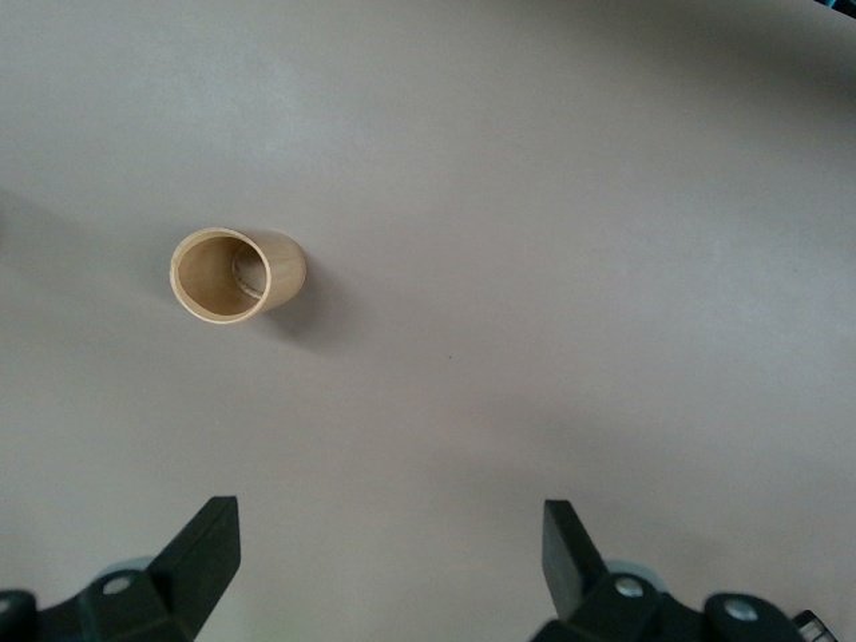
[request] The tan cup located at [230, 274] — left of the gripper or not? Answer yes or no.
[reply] Yes.
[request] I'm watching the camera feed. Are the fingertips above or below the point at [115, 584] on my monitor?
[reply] Above.
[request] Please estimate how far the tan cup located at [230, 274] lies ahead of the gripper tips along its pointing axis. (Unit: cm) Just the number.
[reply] 40
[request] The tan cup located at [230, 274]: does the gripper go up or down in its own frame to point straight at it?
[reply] up
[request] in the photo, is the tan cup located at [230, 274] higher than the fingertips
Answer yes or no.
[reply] Yes.
